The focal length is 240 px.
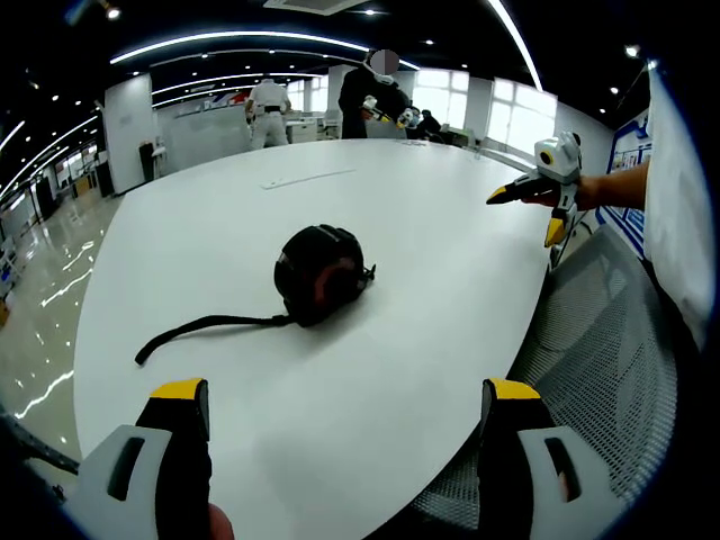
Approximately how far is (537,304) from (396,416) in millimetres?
281

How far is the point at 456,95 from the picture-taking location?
4.00 meters

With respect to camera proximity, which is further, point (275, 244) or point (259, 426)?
point (275, 244)

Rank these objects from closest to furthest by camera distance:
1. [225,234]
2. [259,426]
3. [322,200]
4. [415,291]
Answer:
[259,426] → [415,291] → [225,234] → [322,200]

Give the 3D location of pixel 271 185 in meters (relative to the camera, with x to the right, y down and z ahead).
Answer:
(-0.209, -0.221, 0.543)

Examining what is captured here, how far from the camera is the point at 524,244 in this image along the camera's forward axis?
0.41 metres

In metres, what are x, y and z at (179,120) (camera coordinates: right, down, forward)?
(-0.807, -0.700, 0.694)

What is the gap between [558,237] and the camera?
266mm

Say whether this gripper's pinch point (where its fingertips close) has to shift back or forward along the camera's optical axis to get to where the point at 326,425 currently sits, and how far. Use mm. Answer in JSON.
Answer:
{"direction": "forward", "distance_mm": 36}

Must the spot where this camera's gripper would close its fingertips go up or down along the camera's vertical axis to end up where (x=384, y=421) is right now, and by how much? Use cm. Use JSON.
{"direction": "down", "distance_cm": 5.6}

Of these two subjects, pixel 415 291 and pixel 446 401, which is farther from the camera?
pixel 415 291

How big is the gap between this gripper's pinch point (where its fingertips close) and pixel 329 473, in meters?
0.08

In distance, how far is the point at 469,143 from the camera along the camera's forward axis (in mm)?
3681

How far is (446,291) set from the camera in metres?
0.28

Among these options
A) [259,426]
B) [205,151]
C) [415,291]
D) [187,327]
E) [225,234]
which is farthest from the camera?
[205,151]

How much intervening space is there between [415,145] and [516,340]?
1439 millimetres

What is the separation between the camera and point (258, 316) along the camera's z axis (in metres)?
0.23

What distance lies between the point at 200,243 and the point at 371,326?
0.30 metres

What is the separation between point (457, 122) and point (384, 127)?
4.41m

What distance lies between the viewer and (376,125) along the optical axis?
1.40 metres

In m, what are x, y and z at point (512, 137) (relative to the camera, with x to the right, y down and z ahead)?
(3.358, -2.893, 3.644)

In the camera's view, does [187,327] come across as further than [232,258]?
No

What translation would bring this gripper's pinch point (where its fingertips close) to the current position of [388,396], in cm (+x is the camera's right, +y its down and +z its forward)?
(2.4, 4.2, 5.9)

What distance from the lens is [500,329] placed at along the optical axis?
0.768ft

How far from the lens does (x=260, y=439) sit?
135mm

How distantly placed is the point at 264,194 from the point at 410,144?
120.7 centimetres

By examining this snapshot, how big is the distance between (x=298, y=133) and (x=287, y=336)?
348.4cm
